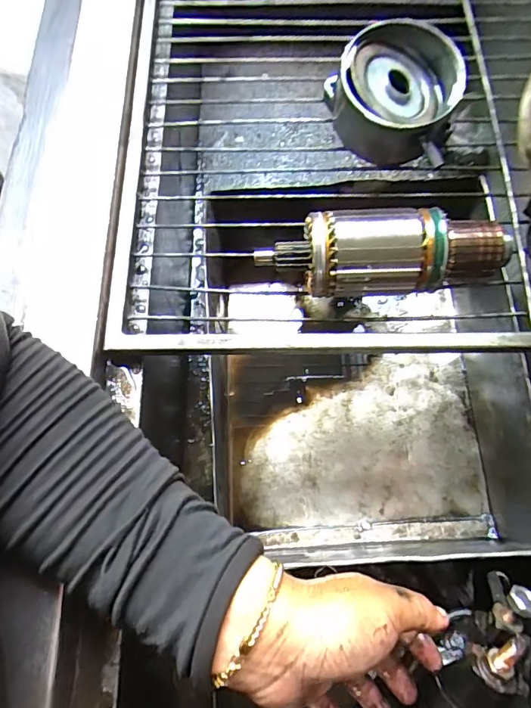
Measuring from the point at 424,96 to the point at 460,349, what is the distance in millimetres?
198

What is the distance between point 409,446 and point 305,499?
0.122m

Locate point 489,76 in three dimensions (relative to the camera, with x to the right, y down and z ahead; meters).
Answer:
(0.197, -0.245, 0.402)

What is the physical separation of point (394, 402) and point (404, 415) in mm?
17

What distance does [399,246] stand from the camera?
29.4cm

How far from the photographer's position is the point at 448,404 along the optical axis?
19.29 inches

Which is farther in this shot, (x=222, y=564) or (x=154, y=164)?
(x=154, y=164)

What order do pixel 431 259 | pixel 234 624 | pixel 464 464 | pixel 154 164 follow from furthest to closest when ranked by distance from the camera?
pixel 464 464
pixel 154 164
pixel 431 259
pixel 234 624

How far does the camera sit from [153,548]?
0.713ft

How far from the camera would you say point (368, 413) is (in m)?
0.489

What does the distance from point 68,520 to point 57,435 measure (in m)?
0.041

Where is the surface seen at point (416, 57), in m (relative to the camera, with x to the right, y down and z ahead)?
(0.115, -0.227, 0.349)

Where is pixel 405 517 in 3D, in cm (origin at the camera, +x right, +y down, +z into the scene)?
(13.9, 16.3, 45.3)

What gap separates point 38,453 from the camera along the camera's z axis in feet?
0.726

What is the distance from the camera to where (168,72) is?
416 mm

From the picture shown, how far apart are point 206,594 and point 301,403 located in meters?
0.294

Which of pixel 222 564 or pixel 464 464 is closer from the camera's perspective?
pixel 222 564

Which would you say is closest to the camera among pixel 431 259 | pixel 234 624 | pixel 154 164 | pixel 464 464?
pixel 234 624

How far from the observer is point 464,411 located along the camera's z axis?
0.487 m

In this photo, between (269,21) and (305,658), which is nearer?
(305,658)

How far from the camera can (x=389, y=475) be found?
46.8 centimetres

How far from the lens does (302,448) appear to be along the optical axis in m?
0.481

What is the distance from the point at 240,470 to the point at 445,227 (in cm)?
30.6
